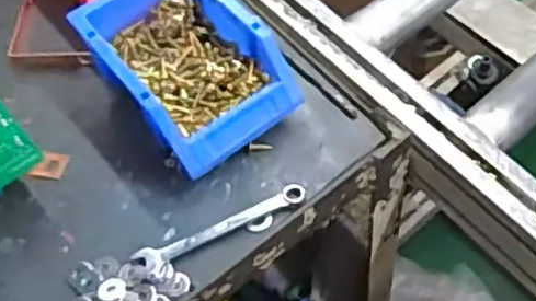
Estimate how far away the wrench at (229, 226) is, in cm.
52.6
